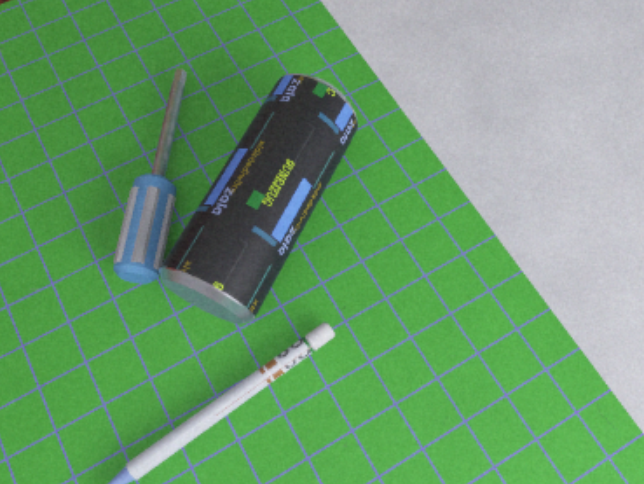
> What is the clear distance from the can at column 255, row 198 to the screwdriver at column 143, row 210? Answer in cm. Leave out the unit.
1.1
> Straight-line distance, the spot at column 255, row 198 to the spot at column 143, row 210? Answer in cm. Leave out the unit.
7.2
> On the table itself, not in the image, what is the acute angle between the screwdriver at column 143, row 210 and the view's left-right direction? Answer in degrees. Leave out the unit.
85
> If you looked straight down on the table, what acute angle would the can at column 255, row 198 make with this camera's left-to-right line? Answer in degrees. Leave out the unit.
64
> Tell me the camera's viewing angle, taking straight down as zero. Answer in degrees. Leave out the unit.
25
